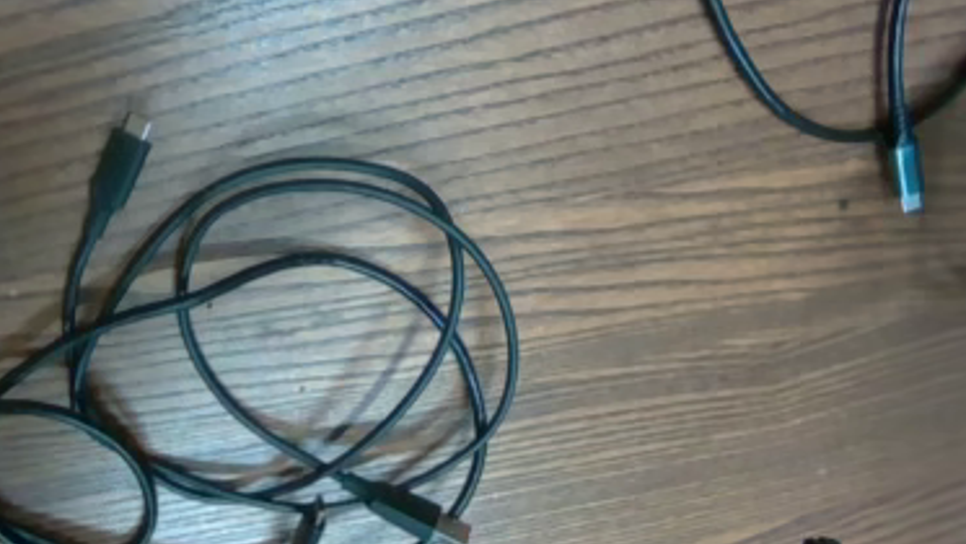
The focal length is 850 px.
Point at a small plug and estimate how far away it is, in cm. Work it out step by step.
Position in the image: (394, 503)
Edges: (335, 474), (467, 540)
Span in the image = √((467 - 335)² + (540 - 474)²) = 148 px
Real span ≈ 5.2 cm
Depth = focal length · real span / span in the image = 850 · 5.2 / 148 = 29.9 cm
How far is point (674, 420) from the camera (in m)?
0.350
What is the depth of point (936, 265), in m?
0.358
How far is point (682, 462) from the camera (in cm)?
35.7
